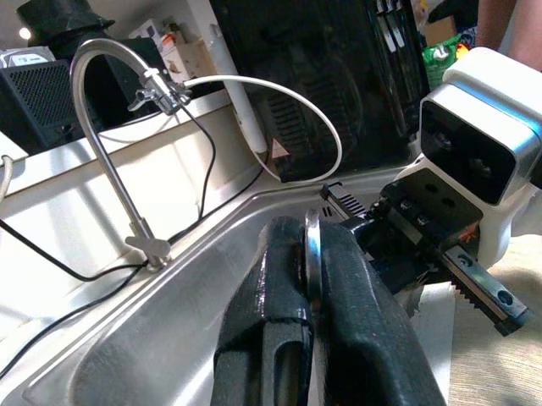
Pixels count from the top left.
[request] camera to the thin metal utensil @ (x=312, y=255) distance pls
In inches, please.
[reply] 2.9 in
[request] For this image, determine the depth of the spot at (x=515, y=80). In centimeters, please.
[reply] 12.9 cm
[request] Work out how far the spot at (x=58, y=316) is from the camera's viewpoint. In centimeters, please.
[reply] 50.1 cm
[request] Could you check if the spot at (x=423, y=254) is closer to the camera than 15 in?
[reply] Yes
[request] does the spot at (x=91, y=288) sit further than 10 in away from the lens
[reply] Yes
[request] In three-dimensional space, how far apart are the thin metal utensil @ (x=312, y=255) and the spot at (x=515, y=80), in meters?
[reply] 0.115 m
